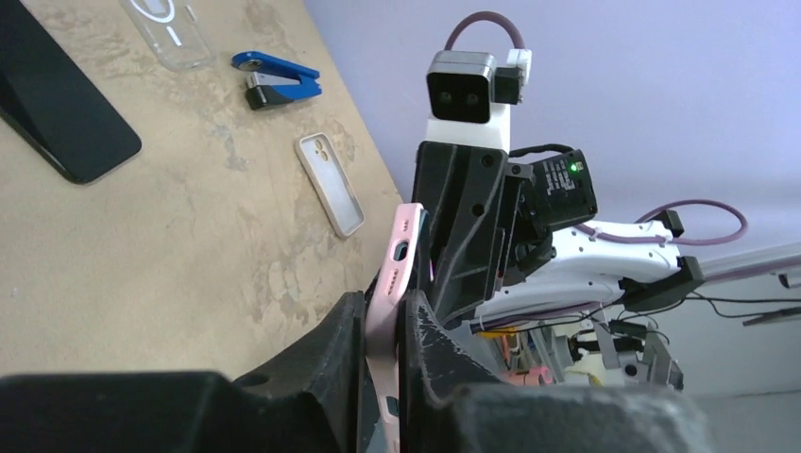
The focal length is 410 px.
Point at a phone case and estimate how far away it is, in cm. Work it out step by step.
Position in the image: (318, 158)
Edge pixels: (308, 136), (354, 231)
Span in pixels = sqrt((354 - 308)^2 + (231 - 136)^2) = 106 px
True span ≈ 15.5 cm
Distance = focal length * true span / span in pixels = 410 * 15.5 / 106 = 60.0 cm
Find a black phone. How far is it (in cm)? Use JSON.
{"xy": [57, 110], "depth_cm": 29.8}
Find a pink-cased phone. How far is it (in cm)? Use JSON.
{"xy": [399, 260], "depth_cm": 15.1}
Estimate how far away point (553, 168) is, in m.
0.327
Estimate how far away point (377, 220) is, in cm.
70.1
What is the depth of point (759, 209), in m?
0.681
